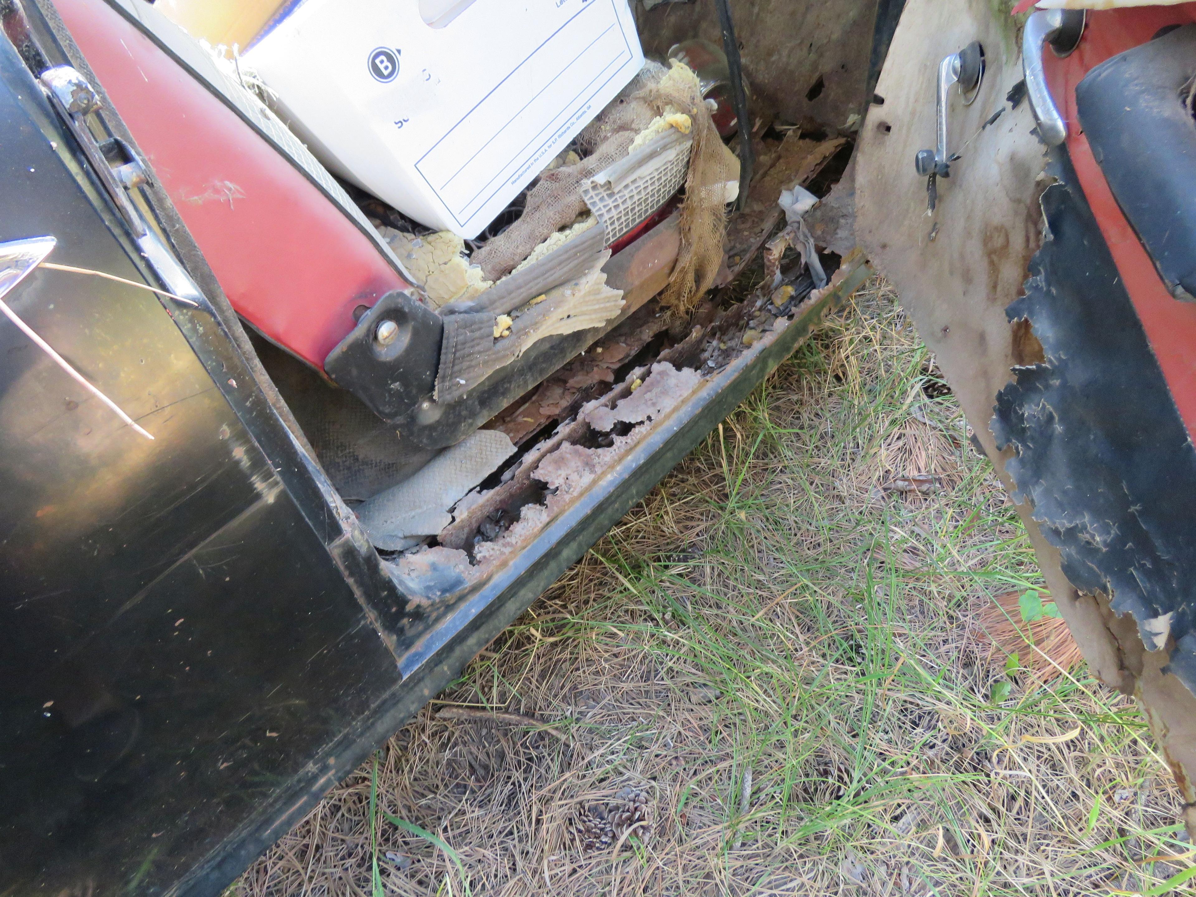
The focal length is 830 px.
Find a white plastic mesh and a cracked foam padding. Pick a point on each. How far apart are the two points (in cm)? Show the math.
White plastic mesh: pixel (638, 184), depth ≈ 93.3 cm
Cracked foam padding: pixel (433, 491), depth ≈ 90.4 cm
Difference in the image plane ≈ 40.9 cm
Depth difference = 93.3 - 90.4 = 2.9 cm
Distance = sqrt(difference in the image plane^2 + depth difference^2) = sqrt(40.9^2 + 2.9^2) = 41.0 cm
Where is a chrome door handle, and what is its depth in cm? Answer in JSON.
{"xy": [1035, 72], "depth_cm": 66.0}
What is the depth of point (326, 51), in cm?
74.7
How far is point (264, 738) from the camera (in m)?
0.687
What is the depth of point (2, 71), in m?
0.509
